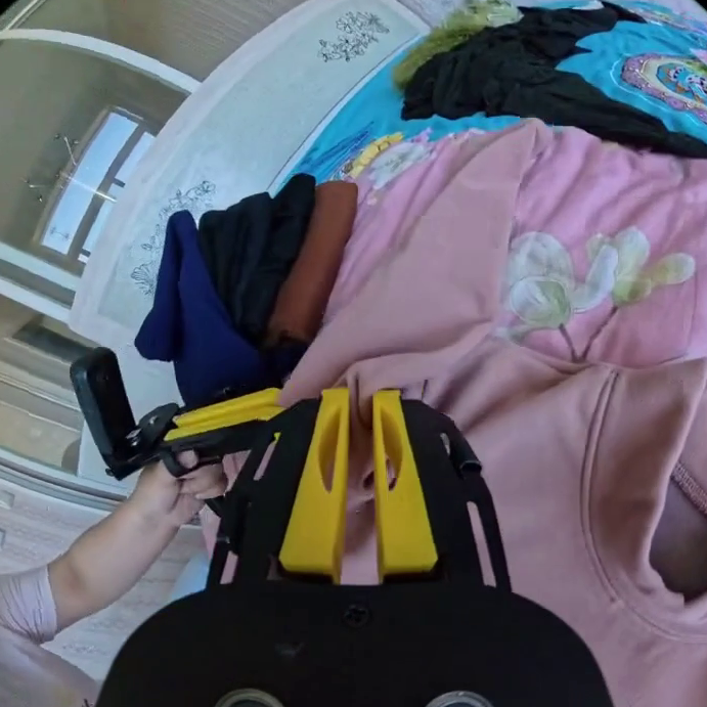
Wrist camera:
The spot at x=342, y=262 vs the jacket at x=521, y=461, which is nearer the lens?
The jacket at x=521, y=461.
what is distance of the spot at x=179, y=273 to the camera
30.9 cm.
How far is the spot at x=533, y=561 from me, looking through this camera?
10.8 cm.
Range to the spot at x=606, y=471?
10.2 cm.
Find which of the spot at x=263, y=295 and the spot at x=579, y=465 lies farther from the camera.
The spot at x=263, y=295.
From this vantage point, how far off is the spot at x=181, y=428?
17.8 cm.
Report the point-to-point distance between the spot at x=606, y=471 and the jacket at x=521, y=461.
4.7 cm.
